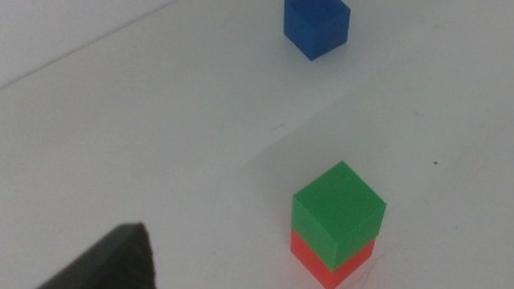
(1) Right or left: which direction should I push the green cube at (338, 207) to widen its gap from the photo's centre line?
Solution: right
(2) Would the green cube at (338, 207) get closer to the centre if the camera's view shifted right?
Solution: yes
